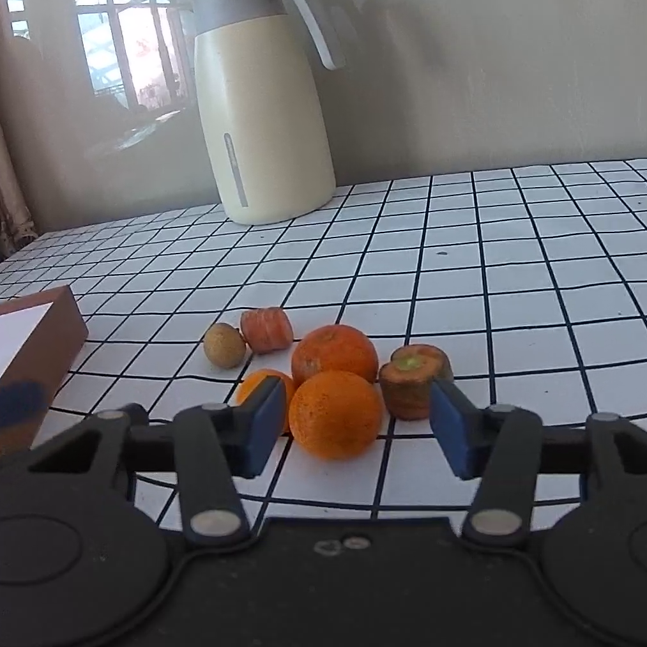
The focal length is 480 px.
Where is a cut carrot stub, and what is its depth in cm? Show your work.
Pixel: (412, 379)
Edge pixels: (411, 352), (411, 419)
Span in pixels = 419 - 352 = 67 px
Real span ≈ 3.2 cm
Distance from the camera = focal length · real span / span in pixels = 480 · 3.2 / 67 = 22.9 cm
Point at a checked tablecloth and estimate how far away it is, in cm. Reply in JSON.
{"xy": [624, 289], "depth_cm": 27.7}
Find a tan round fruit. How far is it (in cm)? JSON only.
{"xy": [225, 344], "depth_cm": 27.2}
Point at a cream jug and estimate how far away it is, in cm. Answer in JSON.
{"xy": [264, 110], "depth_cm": 45.7}
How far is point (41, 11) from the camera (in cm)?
57.0
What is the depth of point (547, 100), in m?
0.520
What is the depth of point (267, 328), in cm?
27.9
